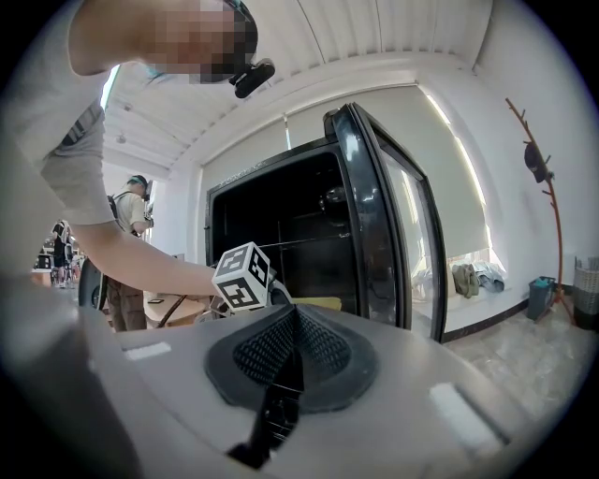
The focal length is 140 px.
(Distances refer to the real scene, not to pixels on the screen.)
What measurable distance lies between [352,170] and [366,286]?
0.495ft

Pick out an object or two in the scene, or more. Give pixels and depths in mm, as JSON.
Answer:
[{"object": "open fridge", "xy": [282, 235], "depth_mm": 607}]

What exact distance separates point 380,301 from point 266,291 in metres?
0.161

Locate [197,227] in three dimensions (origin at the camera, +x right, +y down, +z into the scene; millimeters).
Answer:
(-1644, -133, 2050)

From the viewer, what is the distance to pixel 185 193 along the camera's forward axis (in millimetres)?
2006

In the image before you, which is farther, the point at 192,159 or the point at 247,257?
the point at 192,159

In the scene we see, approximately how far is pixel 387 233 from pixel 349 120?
0.164 metres

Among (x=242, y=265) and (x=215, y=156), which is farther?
(x=215, y=156)

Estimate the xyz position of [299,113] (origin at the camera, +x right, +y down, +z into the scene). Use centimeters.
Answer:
(2.8, -156.8, 148.1)

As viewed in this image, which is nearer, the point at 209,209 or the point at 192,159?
the point at 209,209

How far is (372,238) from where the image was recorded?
156 millimetres

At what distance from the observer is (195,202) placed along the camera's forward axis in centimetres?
206.1

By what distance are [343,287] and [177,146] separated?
331.0 cm

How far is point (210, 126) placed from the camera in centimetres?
173.9

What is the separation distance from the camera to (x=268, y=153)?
5.276ft

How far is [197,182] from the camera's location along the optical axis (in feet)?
6.976

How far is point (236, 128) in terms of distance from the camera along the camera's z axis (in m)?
1.657

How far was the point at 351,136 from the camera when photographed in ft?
0.535
